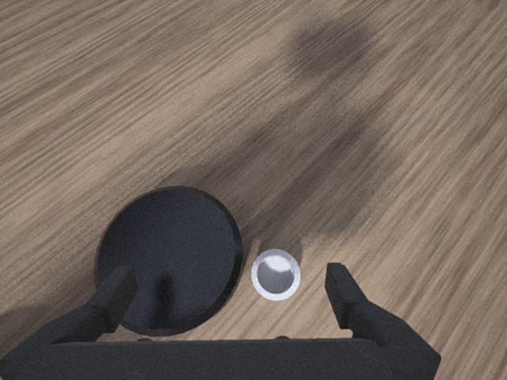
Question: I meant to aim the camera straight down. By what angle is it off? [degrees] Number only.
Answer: 22

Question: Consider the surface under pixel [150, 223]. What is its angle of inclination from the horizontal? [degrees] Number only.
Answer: 0

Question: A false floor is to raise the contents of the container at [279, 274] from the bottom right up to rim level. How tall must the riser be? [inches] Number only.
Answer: 0.5

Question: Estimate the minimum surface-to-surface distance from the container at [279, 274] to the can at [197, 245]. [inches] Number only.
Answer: 0.2

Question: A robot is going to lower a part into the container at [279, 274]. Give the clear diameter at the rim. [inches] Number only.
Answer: 0.9

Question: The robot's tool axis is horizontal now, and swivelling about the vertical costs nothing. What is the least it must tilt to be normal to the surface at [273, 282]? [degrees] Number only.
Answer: 90

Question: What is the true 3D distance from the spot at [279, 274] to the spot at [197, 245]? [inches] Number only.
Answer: 2.4

